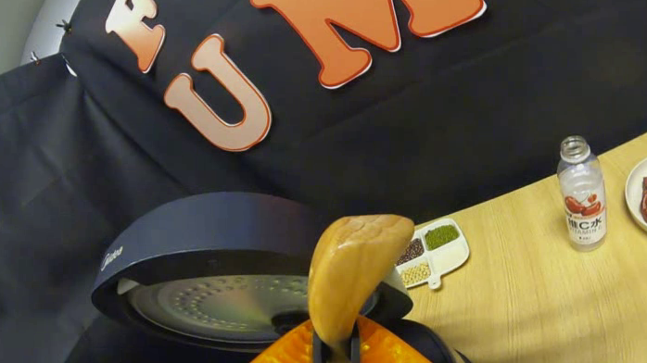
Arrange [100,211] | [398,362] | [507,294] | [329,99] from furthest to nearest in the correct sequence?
[100,211] → [329,99] → [507,294] → [398,362]

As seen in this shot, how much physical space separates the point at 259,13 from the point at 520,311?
2.305ft

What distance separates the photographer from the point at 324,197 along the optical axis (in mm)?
666

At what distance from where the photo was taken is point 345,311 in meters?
0.105

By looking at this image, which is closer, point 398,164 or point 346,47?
point 346,47

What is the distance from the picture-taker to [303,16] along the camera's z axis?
18.07 inches

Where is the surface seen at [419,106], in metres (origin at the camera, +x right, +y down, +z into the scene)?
(0.174, -0.157, 0.508)

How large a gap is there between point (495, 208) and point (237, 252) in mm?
541

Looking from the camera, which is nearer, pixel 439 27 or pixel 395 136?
pixel 439 27

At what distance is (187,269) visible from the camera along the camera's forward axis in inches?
4.90

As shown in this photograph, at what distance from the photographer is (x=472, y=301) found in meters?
0.373

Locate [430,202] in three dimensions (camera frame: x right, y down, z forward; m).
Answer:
(0.230, 0.051, 0.609)

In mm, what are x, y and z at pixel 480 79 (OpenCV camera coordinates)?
(272, -203, 438)

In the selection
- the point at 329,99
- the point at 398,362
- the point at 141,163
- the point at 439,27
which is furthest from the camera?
the point at 141,163

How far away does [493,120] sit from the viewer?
47.2 centimetres

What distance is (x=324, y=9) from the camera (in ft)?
1.459

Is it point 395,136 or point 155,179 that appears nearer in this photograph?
point 395,136

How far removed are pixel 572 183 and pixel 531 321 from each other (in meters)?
0.206

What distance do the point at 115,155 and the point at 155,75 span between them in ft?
0.864

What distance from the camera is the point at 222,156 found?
2.191ft

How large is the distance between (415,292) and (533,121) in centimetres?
41.4

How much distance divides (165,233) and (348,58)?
0.473 metres

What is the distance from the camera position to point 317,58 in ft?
1.648
